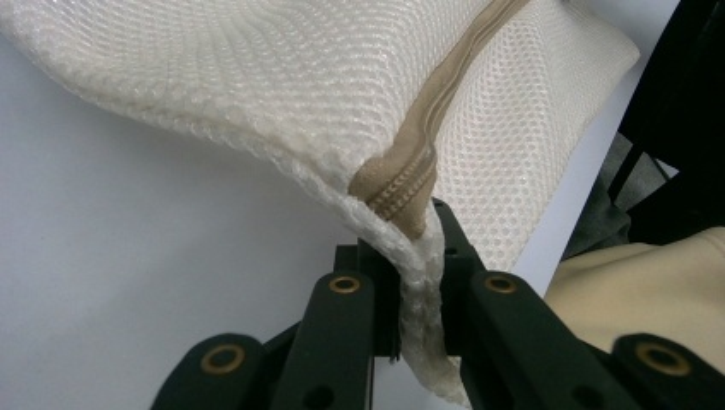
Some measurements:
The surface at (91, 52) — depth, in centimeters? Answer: ~9.4 centimeters
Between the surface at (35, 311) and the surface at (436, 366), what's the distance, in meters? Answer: ~0.096 meters
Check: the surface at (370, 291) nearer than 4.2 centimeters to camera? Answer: no
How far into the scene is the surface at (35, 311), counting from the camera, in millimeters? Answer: ~88 millimeters
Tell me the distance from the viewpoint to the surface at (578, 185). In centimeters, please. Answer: ~18.4 centimeters
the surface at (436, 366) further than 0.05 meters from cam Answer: yes
